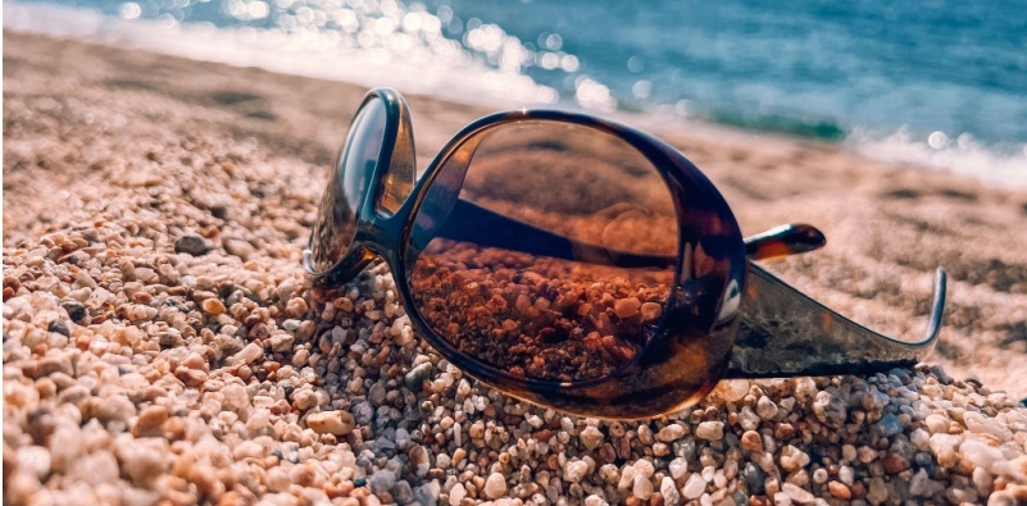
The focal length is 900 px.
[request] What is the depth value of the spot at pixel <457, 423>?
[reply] About 21.9 cm.
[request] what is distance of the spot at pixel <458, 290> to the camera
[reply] Its depth is about 23.6 cm.
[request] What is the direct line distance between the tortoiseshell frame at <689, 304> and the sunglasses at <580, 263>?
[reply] My estimate is 3.5 cm.
